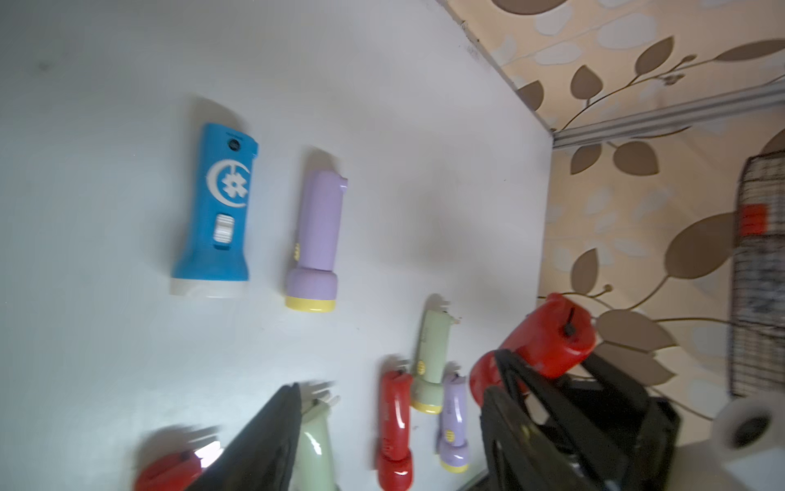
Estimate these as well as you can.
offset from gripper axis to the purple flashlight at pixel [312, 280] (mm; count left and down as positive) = [69, 44]
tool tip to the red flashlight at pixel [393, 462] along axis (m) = 0.117
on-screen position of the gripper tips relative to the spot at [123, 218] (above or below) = below
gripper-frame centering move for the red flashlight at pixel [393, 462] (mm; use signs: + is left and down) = [-3, 271]
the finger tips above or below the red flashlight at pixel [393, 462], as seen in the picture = above
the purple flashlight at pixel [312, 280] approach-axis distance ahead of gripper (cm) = 13.6
